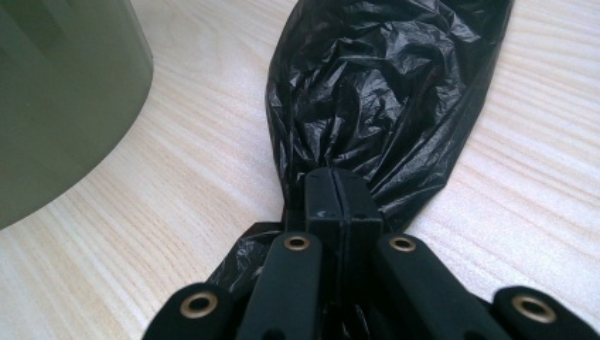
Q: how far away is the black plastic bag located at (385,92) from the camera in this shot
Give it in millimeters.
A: Roughly 124 mm.
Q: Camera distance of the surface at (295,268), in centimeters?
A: Roughly 6.0 cm.
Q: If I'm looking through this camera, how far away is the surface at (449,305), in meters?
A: Roughly 0.051 m.
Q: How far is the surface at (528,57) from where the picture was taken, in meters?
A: Roughly 0.154 m.
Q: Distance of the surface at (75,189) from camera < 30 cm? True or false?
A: True.
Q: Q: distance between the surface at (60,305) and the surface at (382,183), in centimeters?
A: Roughly 11.4 cm.
